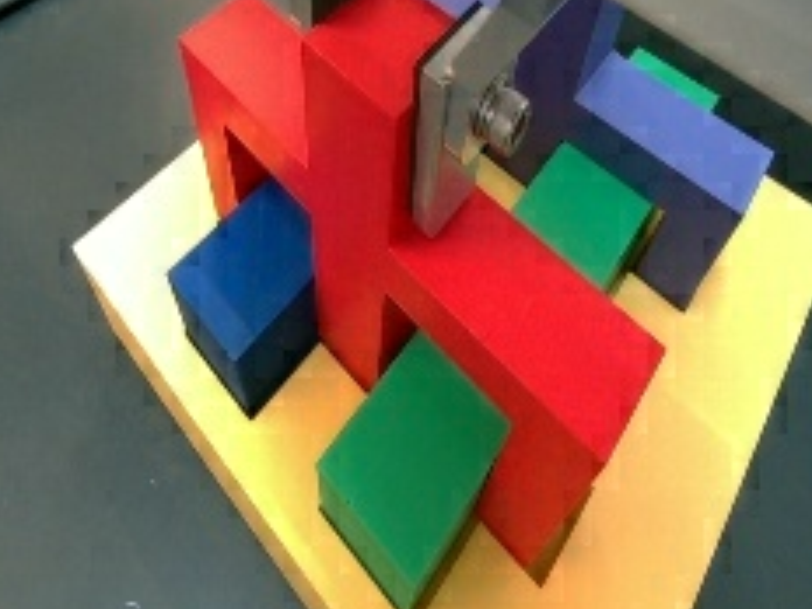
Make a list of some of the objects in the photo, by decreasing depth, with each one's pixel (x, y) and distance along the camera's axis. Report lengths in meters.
1. green block: [652, 64]; 0.233 m
2. green block: [582, 211]; 0.197 m
3. purple block: [680, 155]; 0.189 m
4. blue block: [246, 292]; 0.178 m

